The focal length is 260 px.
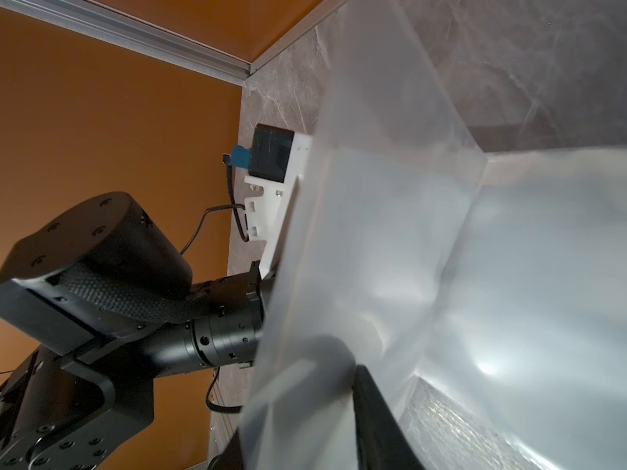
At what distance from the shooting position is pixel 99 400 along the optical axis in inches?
6.26

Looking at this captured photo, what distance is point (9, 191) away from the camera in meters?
0.462

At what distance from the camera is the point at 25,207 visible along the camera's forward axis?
0.476 metres

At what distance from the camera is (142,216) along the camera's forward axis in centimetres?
14.5

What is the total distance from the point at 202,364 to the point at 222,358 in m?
0.016

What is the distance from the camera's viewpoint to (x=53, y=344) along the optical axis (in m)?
0.138

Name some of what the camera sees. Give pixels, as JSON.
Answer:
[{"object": "clear sleeve page", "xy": [388, 228]}]

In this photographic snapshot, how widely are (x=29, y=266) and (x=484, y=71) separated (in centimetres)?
26.9

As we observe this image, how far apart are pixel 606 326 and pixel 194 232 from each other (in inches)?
25.83

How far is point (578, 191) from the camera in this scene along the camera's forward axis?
0.116 m

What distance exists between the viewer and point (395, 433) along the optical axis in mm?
65

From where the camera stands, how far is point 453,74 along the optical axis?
18.5 centimetres

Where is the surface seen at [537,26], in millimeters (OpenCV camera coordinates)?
(127, -110, 144)

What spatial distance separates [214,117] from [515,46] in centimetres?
58.5

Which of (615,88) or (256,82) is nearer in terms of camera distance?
(615,88)

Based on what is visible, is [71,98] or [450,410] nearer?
[450,410]

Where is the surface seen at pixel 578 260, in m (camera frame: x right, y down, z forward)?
(0.119, 0.011, 0.117)

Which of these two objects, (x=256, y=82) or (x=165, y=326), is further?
(x=256, y=82)
